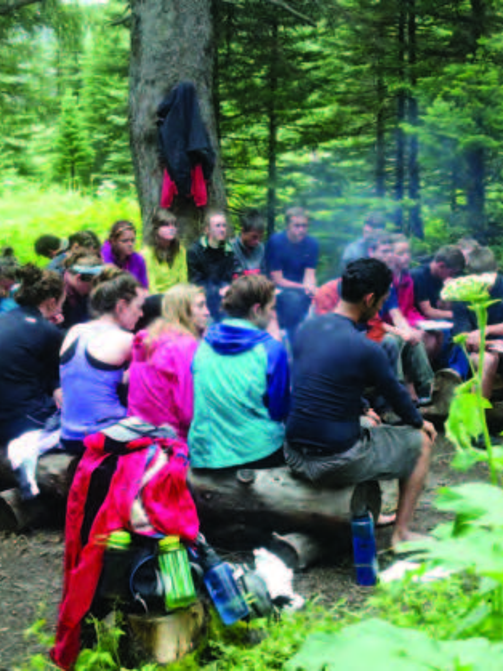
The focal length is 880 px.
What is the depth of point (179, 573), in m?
3.672
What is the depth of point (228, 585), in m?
3.807
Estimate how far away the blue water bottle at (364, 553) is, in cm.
464.5
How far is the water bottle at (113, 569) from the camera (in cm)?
376.0
